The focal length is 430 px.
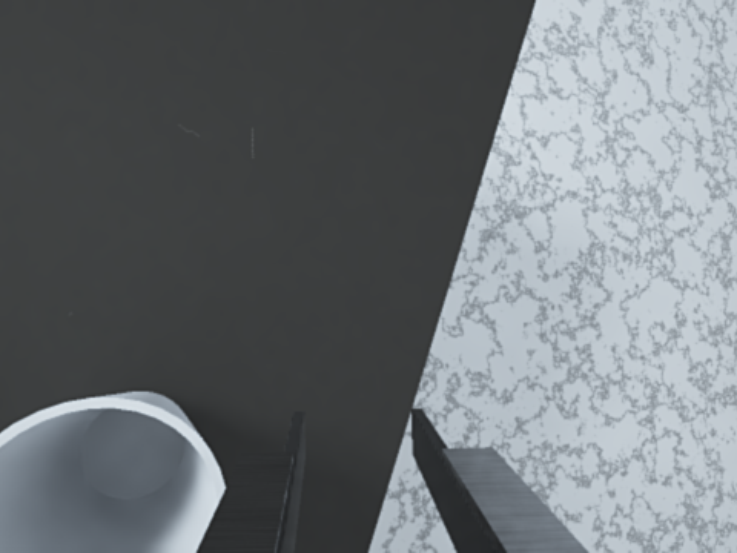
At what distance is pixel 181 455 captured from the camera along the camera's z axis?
0.21 m

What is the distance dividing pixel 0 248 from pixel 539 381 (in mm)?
1112

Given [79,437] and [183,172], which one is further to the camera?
[183,172]

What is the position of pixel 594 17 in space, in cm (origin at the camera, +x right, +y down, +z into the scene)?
(66.2, -76.4, 132.9)

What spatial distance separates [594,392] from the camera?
1157 mm

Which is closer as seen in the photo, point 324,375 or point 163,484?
point 163,484

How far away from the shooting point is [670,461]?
4.028 feet

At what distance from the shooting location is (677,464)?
123.7cm

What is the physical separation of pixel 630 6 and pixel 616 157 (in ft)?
1.67

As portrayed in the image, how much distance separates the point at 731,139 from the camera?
150.4cm

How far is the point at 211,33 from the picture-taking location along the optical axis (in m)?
0.25

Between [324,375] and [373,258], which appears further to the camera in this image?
[373,258]

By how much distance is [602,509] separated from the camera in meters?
1.12

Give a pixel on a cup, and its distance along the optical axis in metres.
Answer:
(85,483), 0.194 metres

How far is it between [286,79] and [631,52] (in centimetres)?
149.7

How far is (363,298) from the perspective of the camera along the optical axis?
0.27 metres

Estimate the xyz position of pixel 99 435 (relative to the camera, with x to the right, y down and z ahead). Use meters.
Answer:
(-0.133, 0.078, 0.201)

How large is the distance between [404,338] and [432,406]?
752mm
